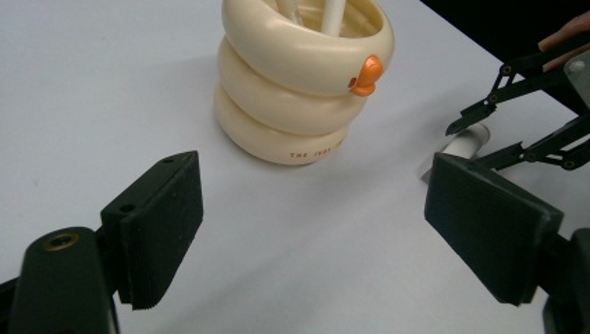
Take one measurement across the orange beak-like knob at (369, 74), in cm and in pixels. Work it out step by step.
Actual size: about 2.2 cm
Edge pixels: (356, 95), (379, 59)
Apparent size = sqrt((379 - 356)^2 + (95 - 59)^2) = 43 px
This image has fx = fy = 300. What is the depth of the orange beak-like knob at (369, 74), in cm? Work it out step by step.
Depth = focal length * actual size / apparent size = 300 * 2.2 / 43 = 15.3 cm
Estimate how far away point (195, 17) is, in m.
0.295
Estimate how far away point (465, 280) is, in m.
0.205
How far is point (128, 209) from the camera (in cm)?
6.8
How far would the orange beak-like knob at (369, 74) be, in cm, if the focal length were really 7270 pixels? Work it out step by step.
Depth = focal length * actual size / apparent size = 7270 * 2.2 / 43 = 372.0 cm
